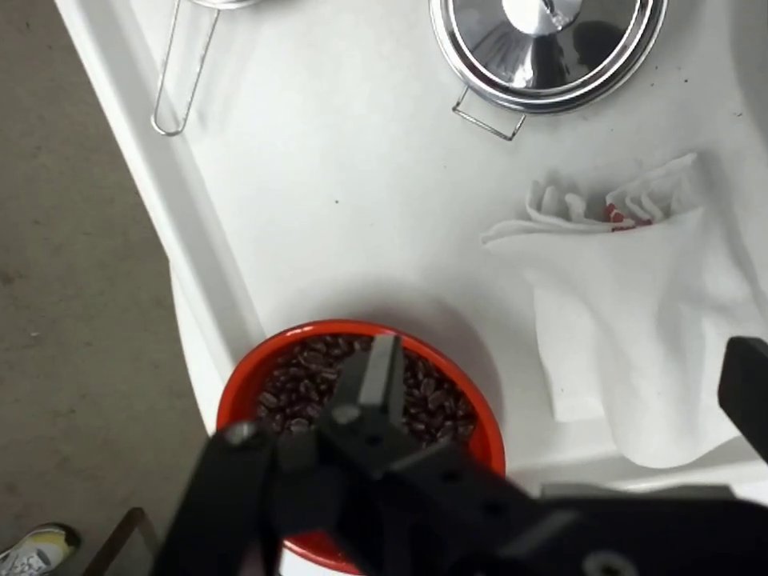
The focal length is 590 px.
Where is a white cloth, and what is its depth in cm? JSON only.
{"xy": [645, 293], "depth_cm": 30.0}
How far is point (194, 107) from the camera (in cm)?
33.7
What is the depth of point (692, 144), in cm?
30.3
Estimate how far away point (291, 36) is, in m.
0.32
